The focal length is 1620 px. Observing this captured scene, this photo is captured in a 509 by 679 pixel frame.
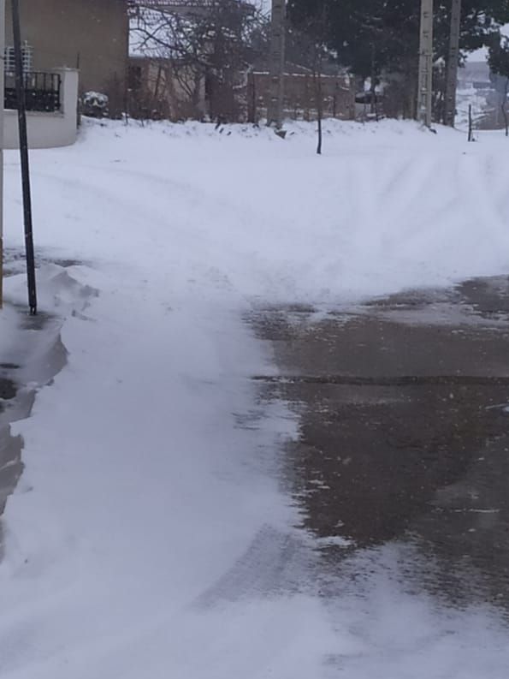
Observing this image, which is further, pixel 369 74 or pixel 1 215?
pixel 369 74

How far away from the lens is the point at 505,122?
1880 inches

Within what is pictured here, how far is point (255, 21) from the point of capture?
45122 mm

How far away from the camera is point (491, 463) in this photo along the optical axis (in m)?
7.92

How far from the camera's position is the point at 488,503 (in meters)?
7.13

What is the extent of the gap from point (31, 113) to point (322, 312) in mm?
14637

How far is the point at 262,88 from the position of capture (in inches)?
1695

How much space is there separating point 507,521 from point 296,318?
655cm

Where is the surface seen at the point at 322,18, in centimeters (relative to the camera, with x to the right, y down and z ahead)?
(209, -994, 5015)

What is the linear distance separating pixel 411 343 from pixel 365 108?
120ft

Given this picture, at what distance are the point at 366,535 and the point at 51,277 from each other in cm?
820

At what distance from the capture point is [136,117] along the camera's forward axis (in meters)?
36.8

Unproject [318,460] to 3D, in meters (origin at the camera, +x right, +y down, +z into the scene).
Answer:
(0.31, 0.59, 7.92)

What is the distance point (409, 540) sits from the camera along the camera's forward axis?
21.3ft

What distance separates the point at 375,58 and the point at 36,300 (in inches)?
1538

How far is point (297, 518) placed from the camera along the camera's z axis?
6.77 m

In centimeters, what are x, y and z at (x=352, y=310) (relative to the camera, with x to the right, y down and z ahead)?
(84, -25, 1389)

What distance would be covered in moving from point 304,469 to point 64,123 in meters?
20.5

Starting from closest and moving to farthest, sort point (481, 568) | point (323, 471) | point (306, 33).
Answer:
1. point (481, 568)
2. point (323, 471)
3. point (306, 33)

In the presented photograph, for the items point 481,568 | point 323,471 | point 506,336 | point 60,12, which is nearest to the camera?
point 481,568

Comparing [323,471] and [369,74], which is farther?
[369,74]

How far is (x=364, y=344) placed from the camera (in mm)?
11885

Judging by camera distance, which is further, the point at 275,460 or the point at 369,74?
the point at 369,74
